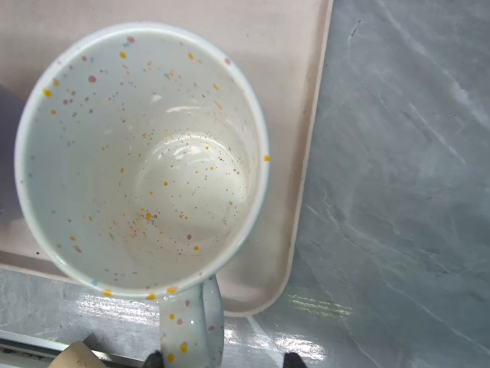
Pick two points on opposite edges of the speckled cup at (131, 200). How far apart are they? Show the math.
Physical size ≈ 8.8 cm
Edge pixels: (106, 296), (177, 28)
Size in pixels = √((177 - 106)² + (296 - 28)²) = 277 px
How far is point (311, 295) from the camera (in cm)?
17.9
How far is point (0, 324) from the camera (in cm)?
19.2
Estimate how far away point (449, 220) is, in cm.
17.6
